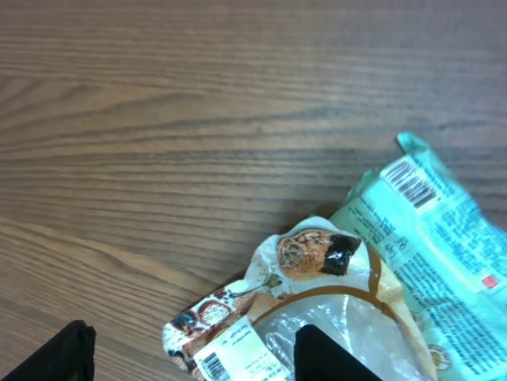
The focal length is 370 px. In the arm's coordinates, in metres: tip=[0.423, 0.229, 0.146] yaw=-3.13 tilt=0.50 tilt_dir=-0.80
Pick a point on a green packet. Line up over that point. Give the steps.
Green packet: at (489, 299)
Where the gripper would land: (278, 255)
Gap right in the picture ≈ 0.098 m
Gap up in the picture ≈ -0.015 m
Picture right, in the arm's axes = (cos(yaw), sin(yaw)) = (cos(-3.13), sin(-3.13)) = (-1.000, -0.012)
Picture up, in the arm's axes = (-sin(yaw), cos(yaw)) = (0.012, -1.000)
Move = gap right · picture right + gap up · picture up = 0.098 · (-1.000, -0.012) + (-0.015) · (0.012, -1.000) = (-0.098, 0.014) m
Target = tip + move = (0.423, 0.229) + (-0.098, 0.014) = (0.325, 0.243) m
Distance to move = √((-0.098)² + 0.014²) = 0.099 m
Lined up already (within 0.02 m)? 0.099 ≥ 0.02, so no
